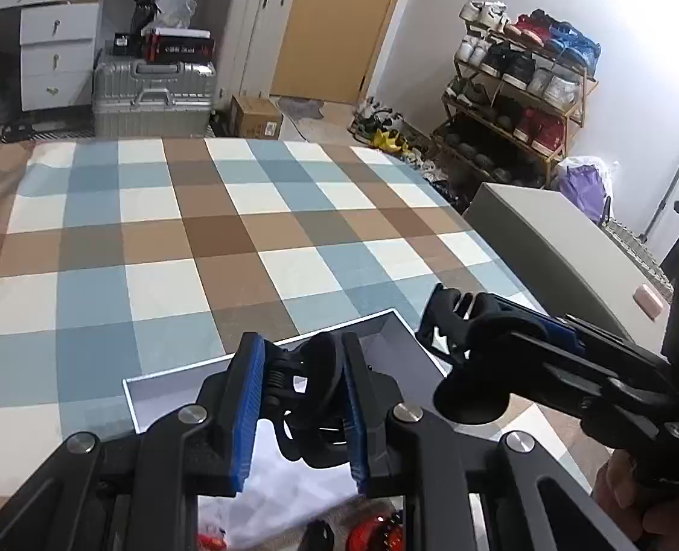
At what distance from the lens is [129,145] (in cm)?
42.7

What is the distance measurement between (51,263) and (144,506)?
303 mm

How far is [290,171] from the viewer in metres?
0.50

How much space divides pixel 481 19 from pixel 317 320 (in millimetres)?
1685

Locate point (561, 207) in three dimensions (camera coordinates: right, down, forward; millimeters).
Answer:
(473, -135, 676)

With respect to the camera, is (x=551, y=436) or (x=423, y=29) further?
(x=423, y=29)

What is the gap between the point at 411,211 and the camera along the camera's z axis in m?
0.53

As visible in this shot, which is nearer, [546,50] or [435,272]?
[435,272]

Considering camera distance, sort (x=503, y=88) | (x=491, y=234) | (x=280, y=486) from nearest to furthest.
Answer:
1. (x=280, y=486)
2. (x=491, y=234)
3. (x=503, y=88)

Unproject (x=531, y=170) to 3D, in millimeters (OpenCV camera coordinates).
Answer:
(854, -443, 1433)

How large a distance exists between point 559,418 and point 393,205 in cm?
35.3

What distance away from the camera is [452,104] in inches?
63.77

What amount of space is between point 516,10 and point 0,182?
212.5 centimetres

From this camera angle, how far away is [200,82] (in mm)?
1182

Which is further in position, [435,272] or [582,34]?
[582,34]

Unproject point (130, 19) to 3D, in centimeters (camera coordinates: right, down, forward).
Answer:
(-99.4, -125.1, 127.7)

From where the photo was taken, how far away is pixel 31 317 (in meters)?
0.21

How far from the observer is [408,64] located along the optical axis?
2.10 metres

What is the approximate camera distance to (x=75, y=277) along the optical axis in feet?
0.84

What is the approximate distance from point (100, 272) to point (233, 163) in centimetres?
25.8

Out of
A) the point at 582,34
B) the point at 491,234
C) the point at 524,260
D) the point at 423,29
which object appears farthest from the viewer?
the point at 423,29

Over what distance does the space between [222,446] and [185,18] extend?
5.788 feet

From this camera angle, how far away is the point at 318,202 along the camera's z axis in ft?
1.52
